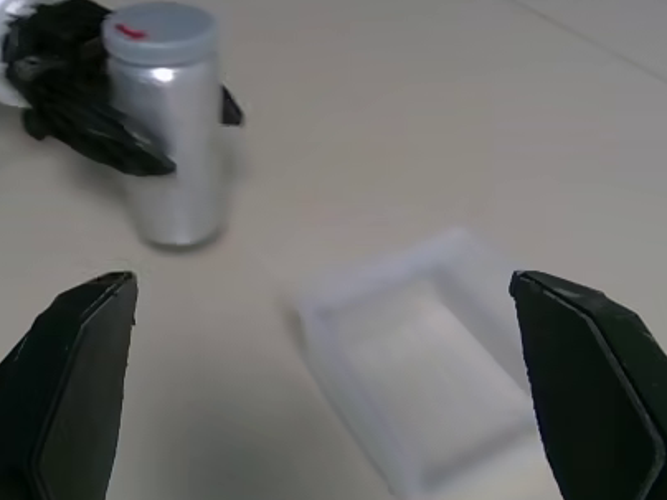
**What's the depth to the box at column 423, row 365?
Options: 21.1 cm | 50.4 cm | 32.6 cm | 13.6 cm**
32.6 cm

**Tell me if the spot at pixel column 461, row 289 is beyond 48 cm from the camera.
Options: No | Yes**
No

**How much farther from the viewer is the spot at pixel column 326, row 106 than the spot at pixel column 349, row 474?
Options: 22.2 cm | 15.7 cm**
22.2 cm

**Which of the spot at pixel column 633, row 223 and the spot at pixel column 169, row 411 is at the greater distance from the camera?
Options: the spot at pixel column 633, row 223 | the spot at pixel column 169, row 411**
the spot at pixel column 633, row 223

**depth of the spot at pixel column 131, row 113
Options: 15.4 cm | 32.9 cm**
32.9 cm

